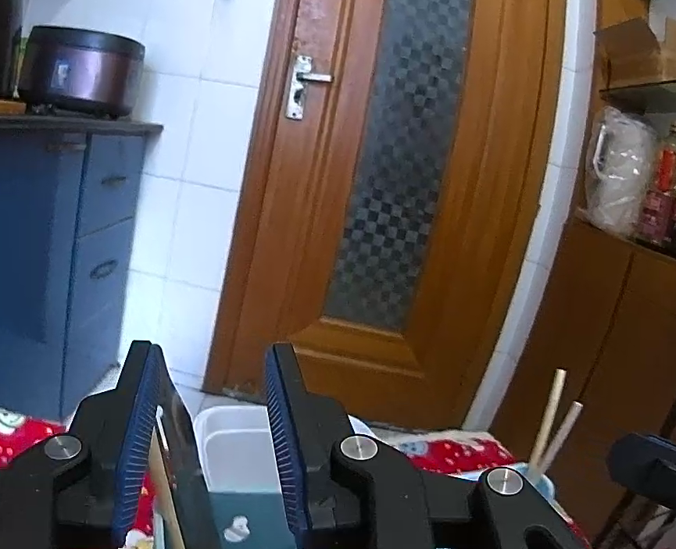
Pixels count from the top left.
Estimate depth: pixel column 512, row 358.
[a] 0.38 metres
[b] 1.43 metres
[c] 0.74 metres
[b] 1.43 metres

Need to know if pixel column 314, row 455 is further from the camera than pixel column 340, row 222.
[a] No
[b] Yes
[a] No

how far away is pixel column 340, row 222 from pixel column 423, row 180
[a] 0.41 metres
[b] 0.27 metres
[b] 0.27 metres

Does the gap between the lens and pixel column 551, row 128 exceed 0.53 metres?
[a] No
[b] Yes
[b] Yes

